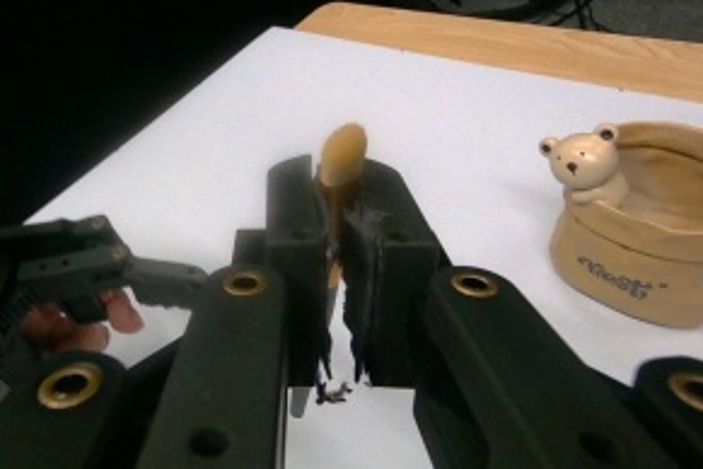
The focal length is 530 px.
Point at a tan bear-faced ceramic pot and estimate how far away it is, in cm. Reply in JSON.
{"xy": [653, 250], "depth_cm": 22.7}
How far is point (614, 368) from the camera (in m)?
0.257
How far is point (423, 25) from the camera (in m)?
0.581
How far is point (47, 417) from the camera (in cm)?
4.9
